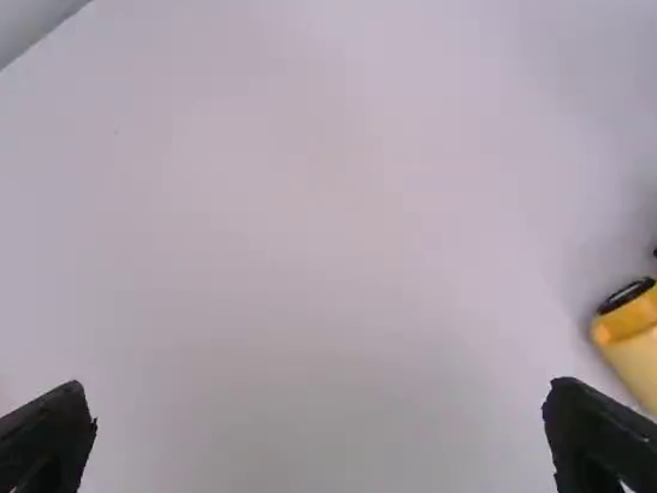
Report the depth value at the yellow taxi located at 656,345. Use cm. No need to be exact. Answer: 19 centimeters.
Give the depth of the spot at pixel 272,73 relative to the camera. Use cm. No need to be exact. Answer: 30 centimeters.
The spot at pixel 295,189: more than 10 centimeters from the lens or not? (yes/no) Answer: Yes.
Depth-wise, the spot at pixel 608,313 or the spot at pixel 166,361: which comes first? Answer: The spot at pixel 608,313.
More than 40 centimeters between the camera and the spot at pixel 313,414? (yes/no) Answer: No.
